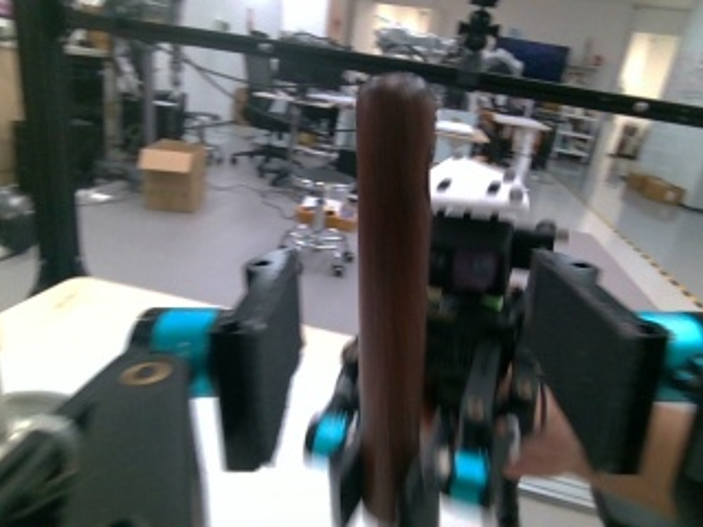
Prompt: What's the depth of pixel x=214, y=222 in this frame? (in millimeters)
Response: About 2788 mm.

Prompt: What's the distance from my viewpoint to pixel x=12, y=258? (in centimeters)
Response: About 200.3 cm.

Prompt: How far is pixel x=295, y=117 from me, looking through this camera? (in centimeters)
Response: About 389.5 cm.

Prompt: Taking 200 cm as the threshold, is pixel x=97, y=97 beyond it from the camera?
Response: Yes.

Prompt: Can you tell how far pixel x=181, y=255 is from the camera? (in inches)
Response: About 91.1 in.

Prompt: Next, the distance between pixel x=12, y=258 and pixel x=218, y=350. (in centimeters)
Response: About 237.5 cm.

